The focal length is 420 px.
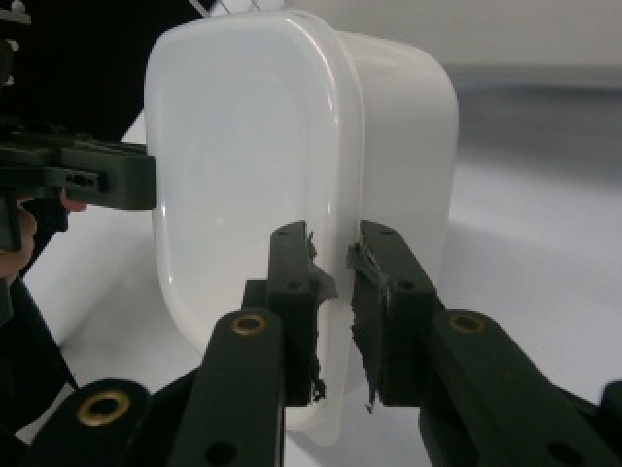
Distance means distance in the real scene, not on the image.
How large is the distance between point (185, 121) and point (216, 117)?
23mm

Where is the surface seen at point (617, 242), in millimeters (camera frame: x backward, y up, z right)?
(-163, -3, 116)

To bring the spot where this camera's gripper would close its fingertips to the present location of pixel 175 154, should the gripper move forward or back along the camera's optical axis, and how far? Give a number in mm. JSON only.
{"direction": "forward", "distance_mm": 64}

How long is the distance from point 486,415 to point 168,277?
171 mm

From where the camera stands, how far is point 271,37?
4.32 inches

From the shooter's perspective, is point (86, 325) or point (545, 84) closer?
point (545, 84)

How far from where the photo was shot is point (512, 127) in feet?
0.688

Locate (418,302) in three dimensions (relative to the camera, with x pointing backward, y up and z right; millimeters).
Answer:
(-75, -12, 19)

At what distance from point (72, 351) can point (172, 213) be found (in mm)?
230

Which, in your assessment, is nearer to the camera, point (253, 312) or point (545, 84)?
point (253, 312)

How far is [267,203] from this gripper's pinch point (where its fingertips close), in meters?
0.034

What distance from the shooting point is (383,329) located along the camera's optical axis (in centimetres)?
7.7

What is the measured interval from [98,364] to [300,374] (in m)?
0.294

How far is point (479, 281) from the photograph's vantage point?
0.186 meters

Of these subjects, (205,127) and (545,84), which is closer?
(205,127)

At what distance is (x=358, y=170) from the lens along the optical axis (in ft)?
0.327

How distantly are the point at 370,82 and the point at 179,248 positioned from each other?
11.6cm

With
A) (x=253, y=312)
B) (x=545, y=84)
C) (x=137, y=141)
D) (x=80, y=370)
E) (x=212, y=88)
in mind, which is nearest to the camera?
(x=253, y=312)

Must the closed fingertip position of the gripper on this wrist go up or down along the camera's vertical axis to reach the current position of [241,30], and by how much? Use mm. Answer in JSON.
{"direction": "up", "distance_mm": 66}

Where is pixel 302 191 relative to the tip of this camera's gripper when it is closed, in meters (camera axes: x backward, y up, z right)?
(-0.001, 0.018, -0.007)

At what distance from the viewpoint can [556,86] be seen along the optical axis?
0.205 m

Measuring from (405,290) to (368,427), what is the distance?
0.435ft

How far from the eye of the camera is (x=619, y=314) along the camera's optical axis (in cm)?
15.3

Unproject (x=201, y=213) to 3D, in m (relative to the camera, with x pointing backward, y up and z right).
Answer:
(-0.173, 0.008, -0.045)

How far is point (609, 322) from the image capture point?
0.153 metres

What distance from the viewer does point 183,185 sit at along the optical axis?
0.177 m

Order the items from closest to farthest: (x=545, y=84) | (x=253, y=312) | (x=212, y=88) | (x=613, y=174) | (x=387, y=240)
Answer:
(x=253, y=312)
(x=387, y=240)
(x=212, y=88)
(x=613, y=174)
(x=545, y=84)
